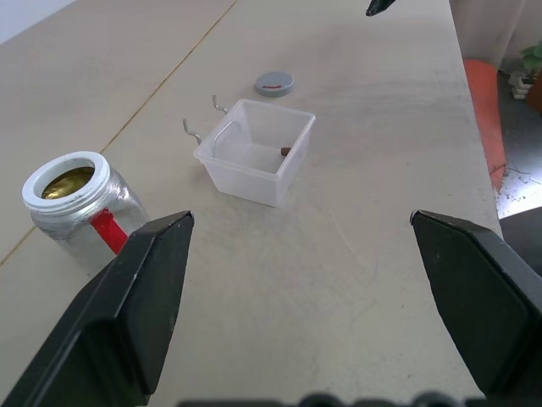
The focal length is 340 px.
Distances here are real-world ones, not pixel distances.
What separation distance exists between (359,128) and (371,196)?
9.2cm

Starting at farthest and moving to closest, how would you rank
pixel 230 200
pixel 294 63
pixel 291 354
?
1. pixel 294 63
2. pixel 230 200
3. pixel 291 354

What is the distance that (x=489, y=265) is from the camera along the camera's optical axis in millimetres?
68

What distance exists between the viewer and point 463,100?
1.193 ft

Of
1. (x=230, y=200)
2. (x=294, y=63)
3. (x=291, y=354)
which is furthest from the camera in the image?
(x=294, y=63)

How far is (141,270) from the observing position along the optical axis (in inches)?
2.59

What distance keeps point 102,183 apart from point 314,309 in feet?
0.508

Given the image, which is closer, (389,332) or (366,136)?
(389,332)

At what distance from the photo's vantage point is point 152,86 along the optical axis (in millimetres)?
426

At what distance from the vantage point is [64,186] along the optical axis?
0.686 ft

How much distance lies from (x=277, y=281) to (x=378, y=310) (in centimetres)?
7.1

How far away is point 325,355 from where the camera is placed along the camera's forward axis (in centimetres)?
20.2

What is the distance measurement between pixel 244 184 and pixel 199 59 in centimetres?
28.0

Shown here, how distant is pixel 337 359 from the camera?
20.0 centimetres

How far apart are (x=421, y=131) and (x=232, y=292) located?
243 millimetres

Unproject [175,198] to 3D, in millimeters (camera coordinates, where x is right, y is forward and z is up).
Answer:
(-85, 294, 5)

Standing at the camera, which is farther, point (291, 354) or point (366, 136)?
point (366, 136)

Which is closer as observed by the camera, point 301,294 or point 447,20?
point 301,294

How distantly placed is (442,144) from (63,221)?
1.045 feet

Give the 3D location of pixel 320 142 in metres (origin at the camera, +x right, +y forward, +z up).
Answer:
(0.048, 0.330, 0.061)

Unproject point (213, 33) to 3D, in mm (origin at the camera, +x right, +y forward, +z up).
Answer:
(-91, 523, 272)

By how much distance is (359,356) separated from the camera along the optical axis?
0.200 metres

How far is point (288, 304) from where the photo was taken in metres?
0.225
